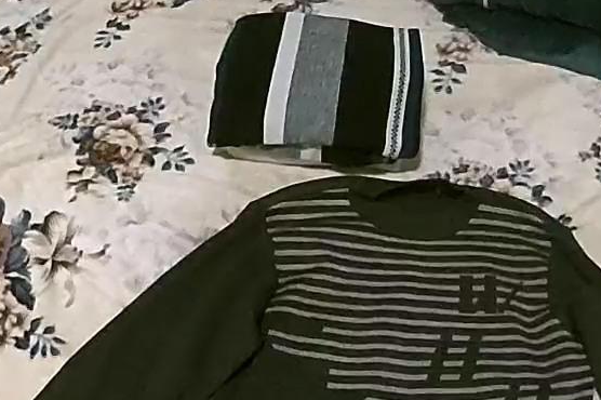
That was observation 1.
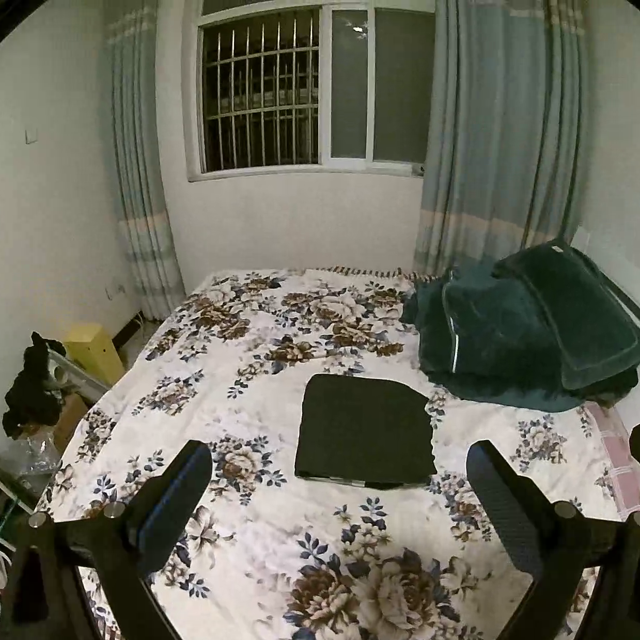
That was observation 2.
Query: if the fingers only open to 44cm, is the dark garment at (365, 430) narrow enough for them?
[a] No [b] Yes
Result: b
